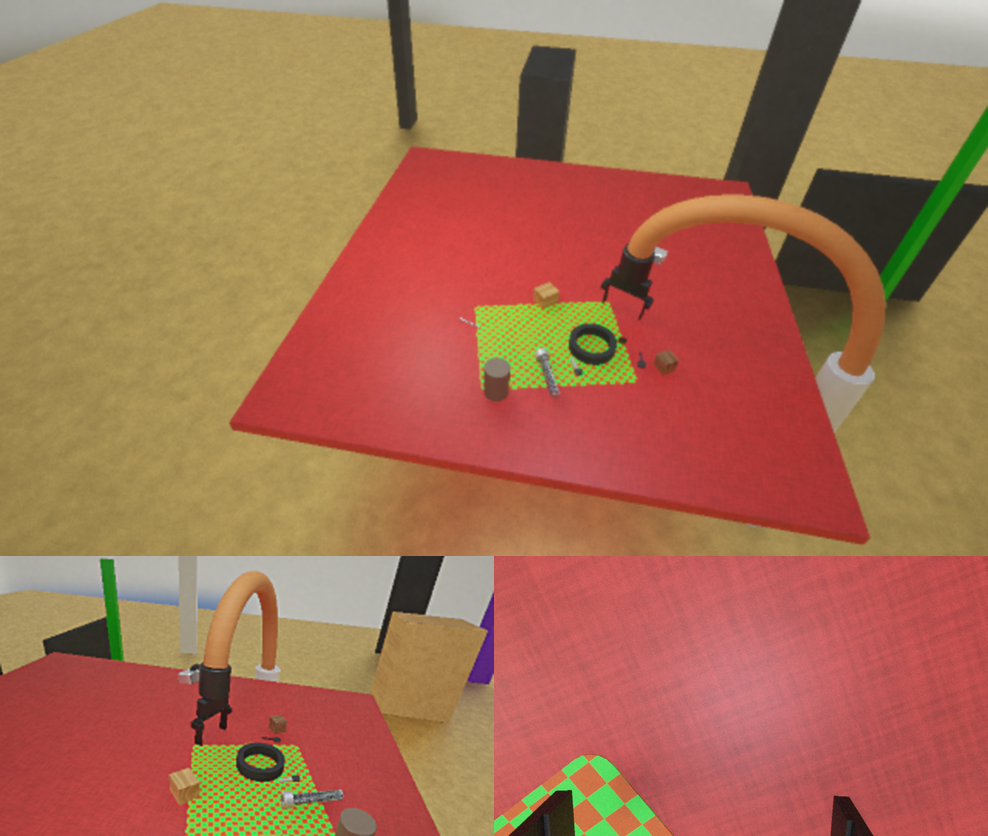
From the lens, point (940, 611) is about 0.124 meters away.
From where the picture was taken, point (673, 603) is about 0.126 meters away.
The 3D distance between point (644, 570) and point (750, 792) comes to 0.086 meters.
